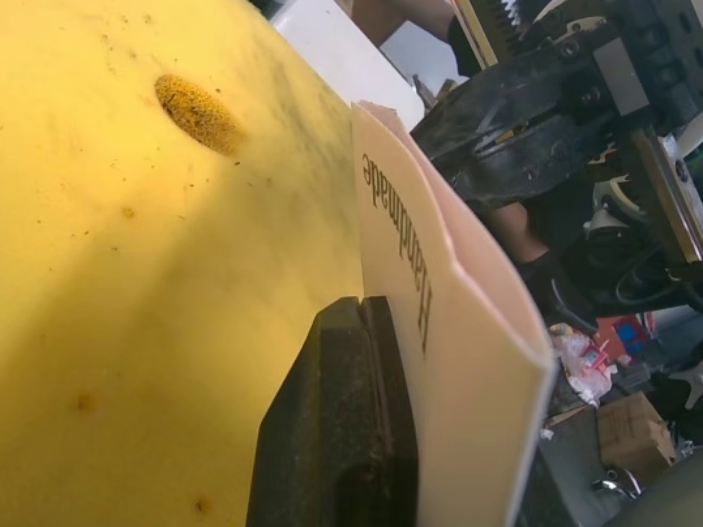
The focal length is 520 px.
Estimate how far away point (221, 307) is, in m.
0.16
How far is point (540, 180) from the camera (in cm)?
12.8
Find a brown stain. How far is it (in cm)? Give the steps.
Location: (200, 114)
Opposite edges: (155, 84), (243, 143)
Span in pixels = sqrt((243 - 155)^2 + (143 - 84)^2) = 106 px
Actual span ≈ 4.2 cm
Distance = focal length * actual span / span in pixels = 520 * 4.2 / 106 = 20.6 cm
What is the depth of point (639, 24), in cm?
13.3
